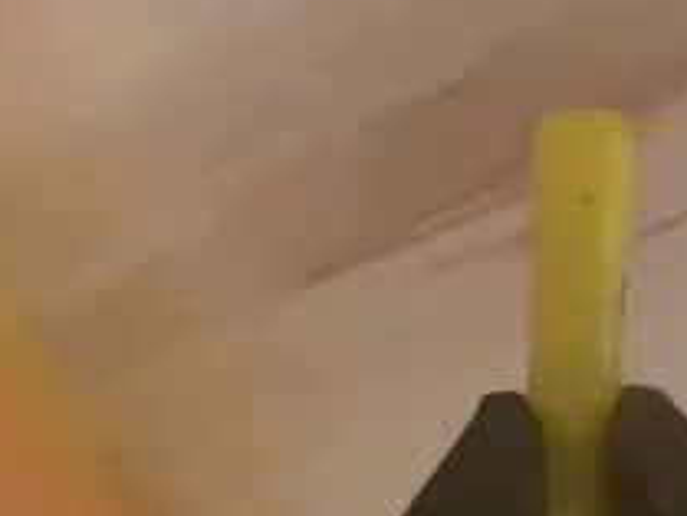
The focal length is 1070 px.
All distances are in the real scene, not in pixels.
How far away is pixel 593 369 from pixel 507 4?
0.09m

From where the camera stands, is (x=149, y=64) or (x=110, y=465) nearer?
(x=149, y=64)

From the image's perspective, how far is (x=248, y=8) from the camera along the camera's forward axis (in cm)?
17.7

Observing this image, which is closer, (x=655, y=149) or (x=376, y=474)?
(x=655, y=149)

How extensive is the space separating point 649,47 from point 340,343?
76 mm

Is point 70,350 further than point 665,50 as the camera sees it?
Yes

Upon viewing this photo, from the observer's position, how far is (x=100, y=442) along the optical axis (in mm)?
206

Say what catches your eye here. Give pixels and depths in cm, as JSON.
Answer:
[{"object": "yellow marker", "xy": [576, 234], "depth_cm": 9.8}]

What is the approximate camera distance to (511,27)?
175 millimetres

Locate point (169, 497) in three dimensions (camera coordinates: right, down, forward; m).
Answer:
(-0.033, 0.046, 0.210)

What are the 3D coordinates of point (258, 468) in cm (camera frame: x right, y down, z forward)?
(-1.6, 4.0, 20.7)

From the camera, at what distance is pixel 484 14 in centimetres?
17.5

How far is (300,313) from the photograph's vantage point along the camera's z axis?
0.20 m

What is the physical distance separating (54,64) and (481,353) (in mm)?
90

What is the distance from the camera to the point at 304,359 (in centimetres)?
19.8

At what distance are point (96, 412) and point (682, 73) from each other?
12.2 centimetres

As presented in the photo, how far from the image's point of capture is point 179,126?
185 mm

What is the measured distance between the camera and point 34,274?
7.69 inches
